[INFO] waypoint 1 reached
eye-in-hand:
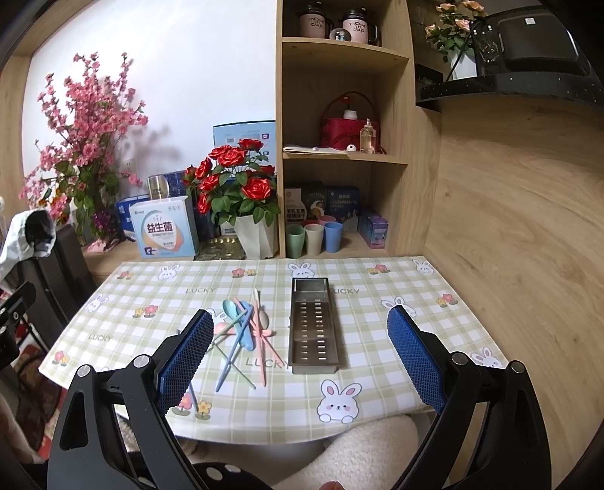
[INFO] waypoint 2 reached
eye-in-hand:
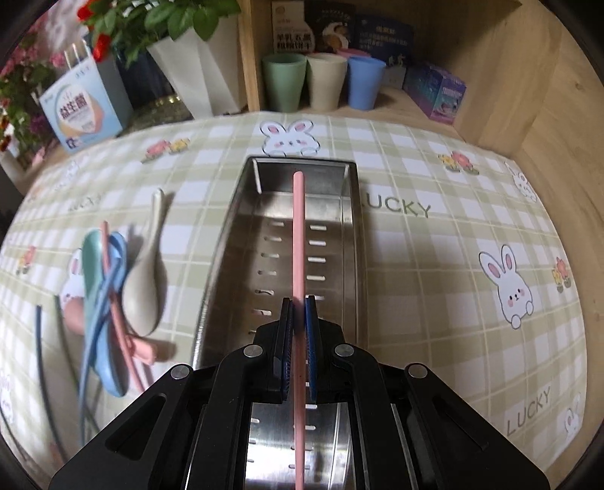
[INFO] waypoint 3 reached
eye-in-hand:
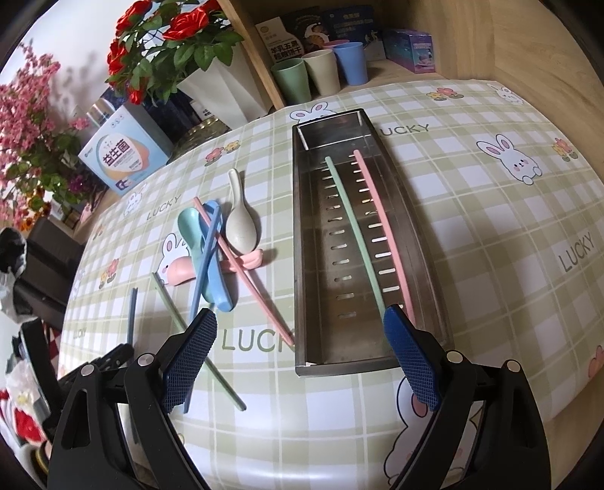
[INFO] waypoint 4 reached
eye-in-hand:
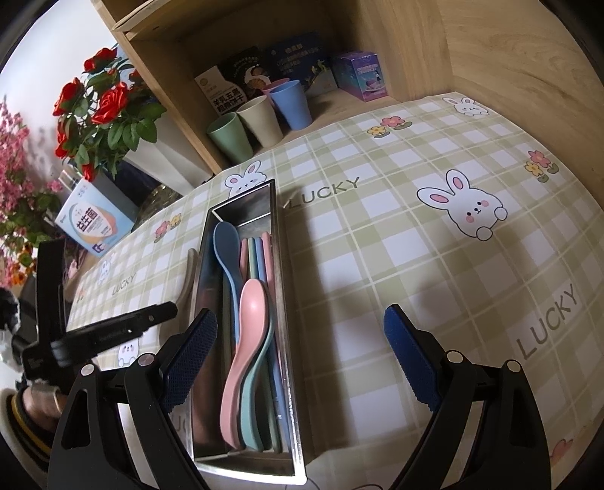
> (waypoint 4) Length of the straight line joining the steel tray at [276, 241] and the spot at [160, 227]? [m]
That's roughly 0.338 m.
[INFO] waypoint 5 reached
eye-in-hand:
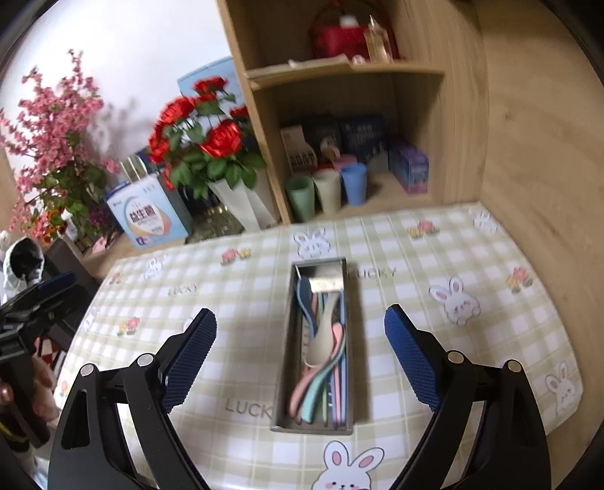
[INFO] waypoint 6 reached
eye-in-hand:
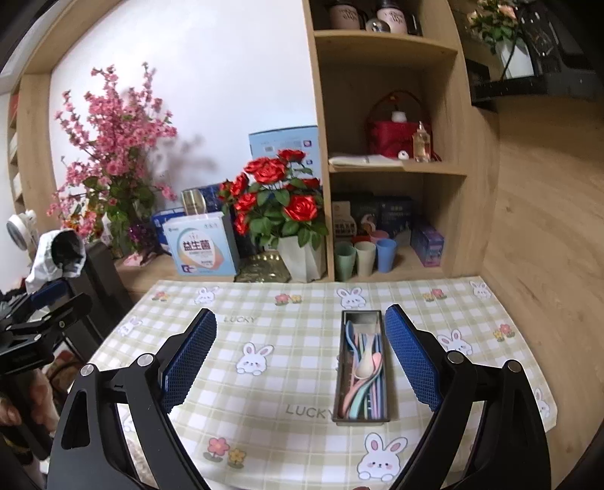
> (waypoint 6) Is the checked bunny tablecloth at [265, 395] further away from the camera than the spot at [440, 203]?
No.
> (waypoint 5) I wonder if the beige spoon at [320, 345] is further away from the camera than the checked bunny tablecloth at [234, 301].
No.
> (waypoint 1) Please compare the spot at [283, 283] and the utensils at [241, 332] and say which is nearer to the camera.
I'd say the utensils at [241, 332].
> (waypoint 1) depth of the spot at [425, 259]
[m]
Estimated at 0.792 m.
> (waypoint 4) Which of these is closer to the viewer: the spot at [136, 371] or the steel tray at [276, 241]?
That would be the spot at [136, 371].
